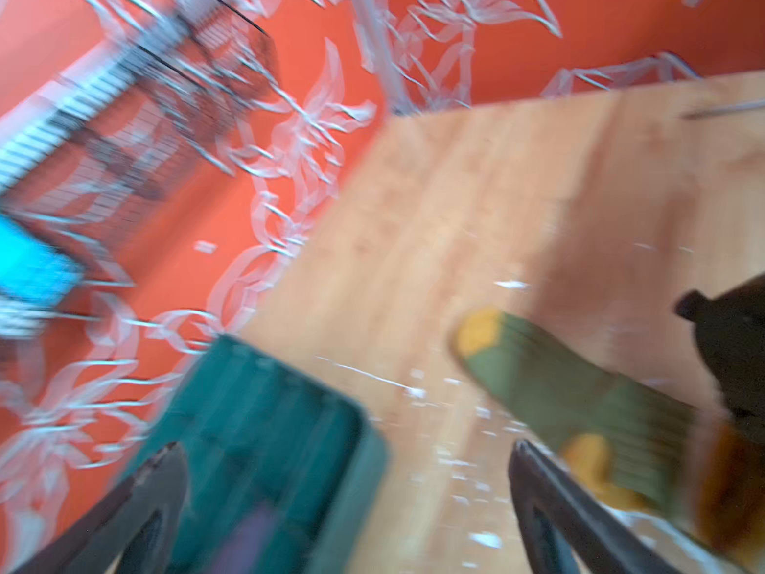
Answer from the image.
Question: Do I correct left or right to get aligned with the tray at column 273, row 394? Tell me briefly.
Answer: That's left.

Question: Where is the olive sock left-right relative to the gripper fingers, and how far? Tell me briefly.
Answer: Roughly 22.4 cm right.

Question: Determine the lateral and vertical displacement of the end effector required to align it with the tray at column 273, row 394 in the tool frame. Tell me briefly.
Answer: Go 8.4 cm left and 23.3 cm down.

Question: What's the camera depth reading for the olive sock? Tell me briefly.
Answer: The depth is 32.3 cm.

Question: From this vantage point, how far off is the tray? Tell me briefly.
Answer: It's roughly 42.2 cm from the lens.

